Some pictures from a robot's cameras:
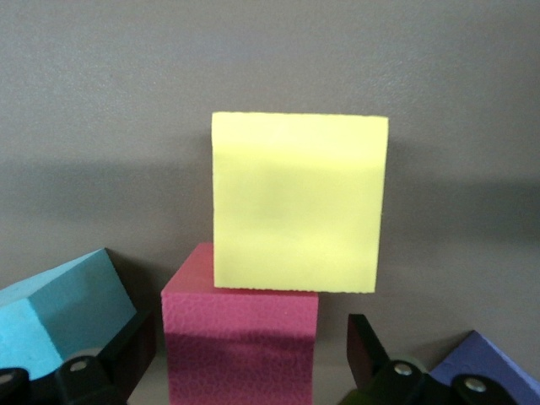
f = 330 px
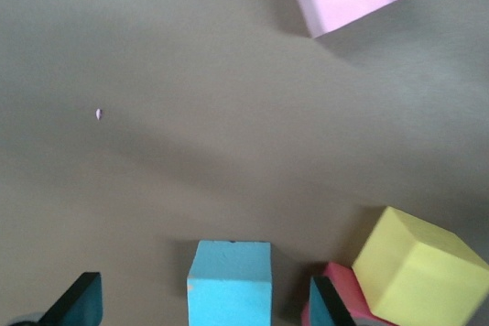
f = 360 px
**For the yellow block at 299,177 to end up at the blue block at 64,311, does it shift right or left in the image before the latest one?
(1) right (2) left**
2

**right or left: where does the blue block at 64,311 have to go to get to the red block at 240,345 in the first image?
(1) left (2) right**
2

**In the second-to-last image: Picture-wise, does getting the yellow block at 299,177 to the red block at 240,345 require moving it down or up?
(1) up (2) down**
2

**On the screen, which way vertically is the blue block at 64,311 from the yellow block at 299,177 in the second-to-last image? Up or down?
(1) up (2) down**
2

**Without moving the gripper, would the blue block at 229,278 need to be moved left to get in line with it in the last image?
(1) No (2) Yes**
2

